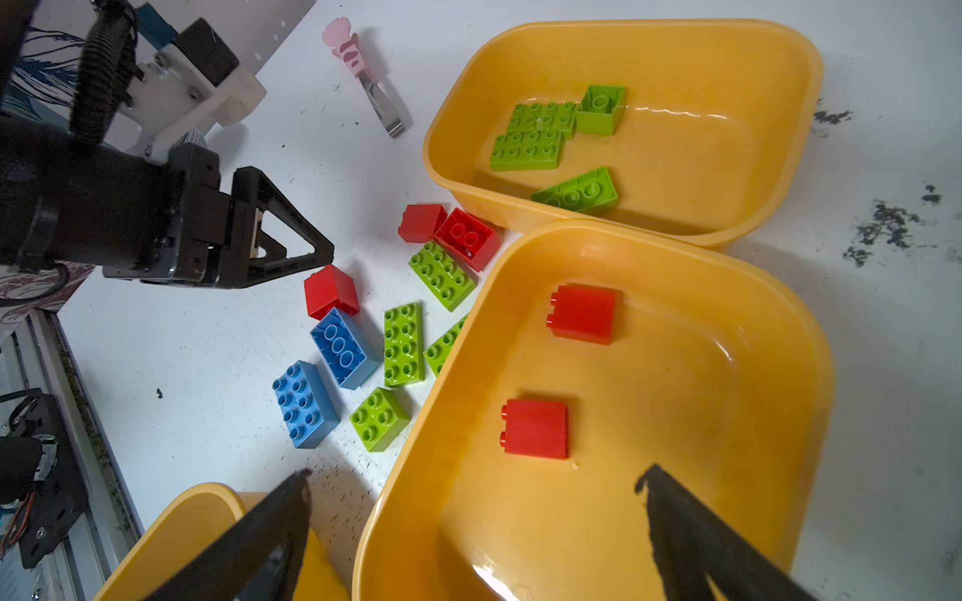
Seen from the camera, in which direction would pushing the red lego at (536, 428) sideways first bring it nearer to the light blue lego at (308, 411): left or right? Left.
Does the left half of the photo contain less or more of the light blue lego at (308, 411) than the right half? More.
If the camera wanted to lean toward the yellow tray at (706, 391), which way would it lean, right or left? Right.
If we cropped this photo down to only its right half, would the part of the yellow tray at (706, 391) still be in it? Yes.
